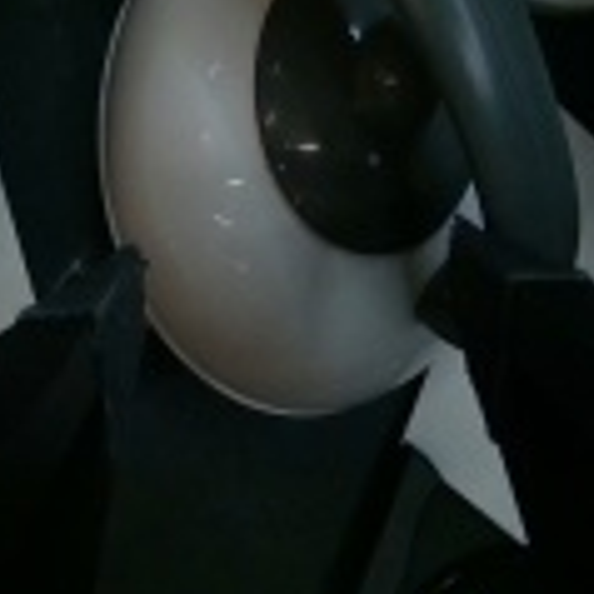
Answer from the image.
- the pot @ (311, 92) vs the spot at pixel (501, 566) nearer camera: the pot @ (311, 92)
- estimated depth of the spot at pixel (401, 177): 18.6 centimeters
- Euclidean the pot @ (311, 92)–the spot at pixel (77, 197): 9.1 centimeters
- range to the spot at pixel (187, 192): 19.5 centimeters
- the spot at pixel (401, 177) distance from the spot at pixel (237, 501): 10.5 centimeters
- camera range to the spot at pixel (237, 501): 25.2 centimeters
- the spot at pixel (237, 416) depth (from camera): 25.4 centimeters
